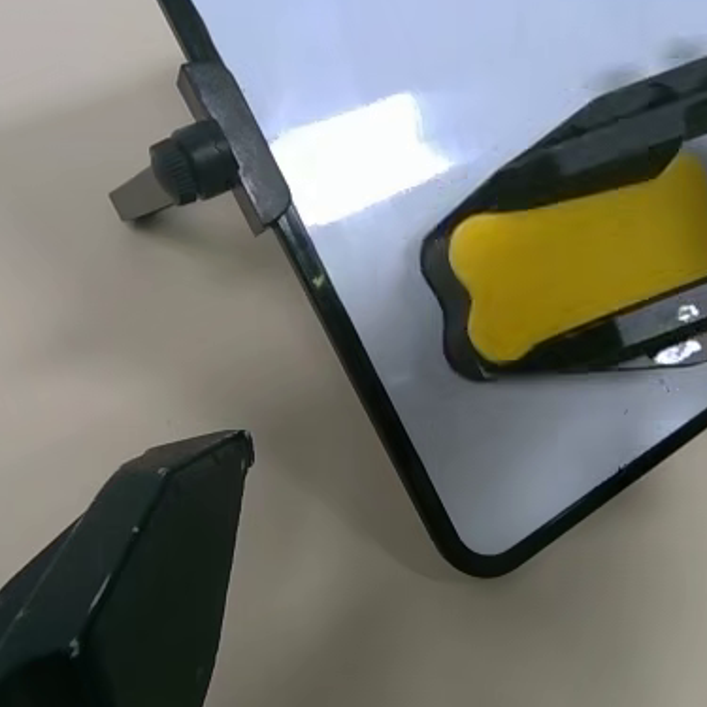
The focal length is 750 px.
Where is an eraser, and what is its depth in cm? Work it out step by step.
Pixel: (592, 287)
Endpoints: (572, 200), (606, 315)
Size in the image = √((606 - 572)² + (315 - 200)²) = 120 px
True size ≈ 2.2 cm
Distance = focal length · true size / size in the image = 750 · 2.2 / 120 = 13.8 cm
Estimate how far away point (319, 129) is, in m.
0.133
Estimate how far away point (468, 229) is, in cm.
13.8
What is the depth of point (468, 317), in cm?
13.7
